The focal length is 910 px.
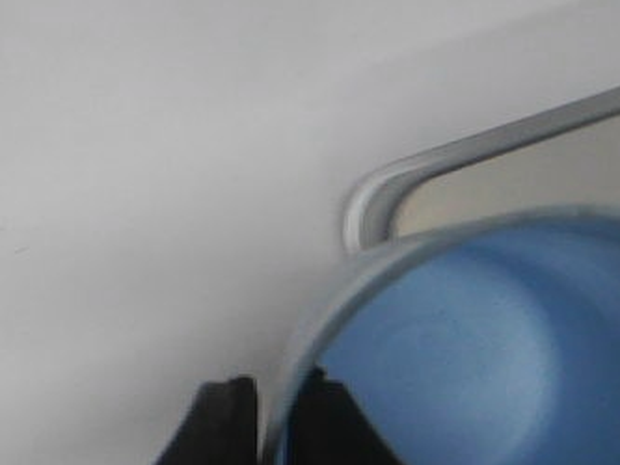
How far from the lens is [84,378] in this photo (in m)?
0.288

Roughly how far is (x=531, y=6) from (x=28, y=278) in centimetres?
19.1

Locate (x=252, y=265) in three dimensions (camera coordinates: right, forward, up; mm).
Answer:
(-19, 300, -11)

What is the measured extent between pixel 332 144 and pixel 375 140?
1.5 centimetres

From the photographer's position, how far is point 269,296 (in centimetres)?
30.0

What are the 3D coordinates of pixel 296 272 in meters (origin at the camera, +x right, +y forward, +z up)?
(-0.004, 0.302, -0.013)

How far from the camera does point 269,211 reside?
30.2cm

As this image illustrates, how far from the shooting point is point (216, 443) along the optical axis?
0.102 meters

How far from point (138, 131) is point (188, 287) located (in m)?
0.054

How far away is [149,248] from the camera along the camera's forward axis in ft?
0.968

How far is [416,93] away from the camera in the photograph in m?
0.312

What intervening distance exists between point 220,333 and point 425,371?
0.379 ft

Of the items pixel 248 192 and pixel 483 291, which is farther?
pixel 248 192

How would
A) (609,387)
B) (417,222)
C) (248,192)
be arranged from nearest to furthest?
(609,387) < (417,222) < (248,192)

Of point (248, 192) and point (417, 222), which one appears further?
point (248, 192)

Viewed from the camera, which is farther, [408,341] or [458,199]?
[458,199]

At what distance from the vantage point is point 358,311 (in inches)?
7.59

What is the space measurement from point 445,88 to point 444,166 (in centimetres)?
4.2

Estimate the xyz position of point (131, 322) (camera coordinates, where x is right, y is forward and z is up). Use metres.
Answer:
(-0.058, 0.292, -0.029)

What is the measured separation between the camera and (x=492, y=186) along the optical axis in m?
0.278

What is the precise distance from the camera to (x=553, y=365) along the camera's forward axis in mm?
192

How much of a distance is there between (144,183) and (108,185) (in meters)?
0.011

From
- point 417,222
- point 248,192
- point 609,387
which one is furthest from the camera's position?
point 248,192
